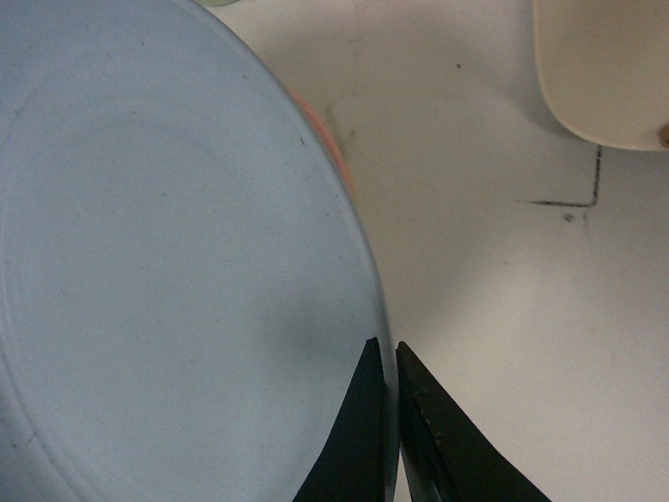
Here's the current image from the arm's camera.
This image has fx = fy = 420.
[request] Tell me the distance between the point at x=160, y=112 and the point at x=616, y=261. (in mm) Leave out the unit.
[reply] 226
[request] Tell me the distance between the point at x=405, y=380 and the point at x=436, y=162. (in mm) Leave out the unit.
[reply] 195
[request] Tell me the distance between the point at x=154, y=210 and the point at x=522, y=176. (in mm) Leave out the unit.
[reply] 198
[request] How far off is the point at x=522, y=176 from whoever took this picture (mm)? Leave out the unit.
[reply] 238
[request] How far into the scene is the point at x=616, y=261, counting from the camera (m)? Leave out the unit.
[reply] 0.217
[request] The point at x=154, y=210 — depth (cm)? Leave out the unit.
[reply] 13.6
